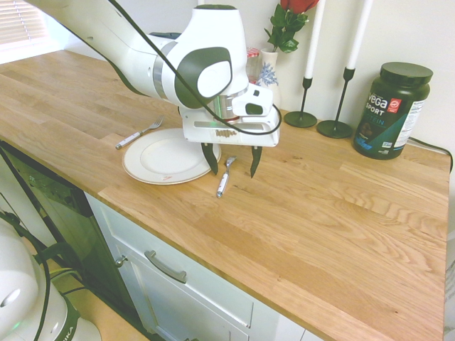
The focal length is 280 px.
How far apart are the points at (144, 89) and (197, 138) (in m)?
0.17
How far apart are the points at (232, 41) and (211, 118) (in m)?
0.16
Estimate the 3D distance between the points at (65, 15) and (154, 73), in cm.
12.2
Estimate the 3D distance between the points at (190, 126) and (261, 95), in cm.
16.1
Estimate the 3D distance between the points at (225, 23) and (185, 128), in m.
0.23
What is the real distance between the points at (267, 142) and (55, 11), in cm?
38.3
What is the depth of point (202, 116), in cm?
54.6
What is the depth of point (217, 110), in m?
0.50
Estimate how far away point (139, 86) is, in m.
0.44
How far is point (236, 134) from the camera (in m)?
0.55
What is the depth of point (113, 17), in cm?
37.9
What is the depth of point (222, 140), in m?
0.57
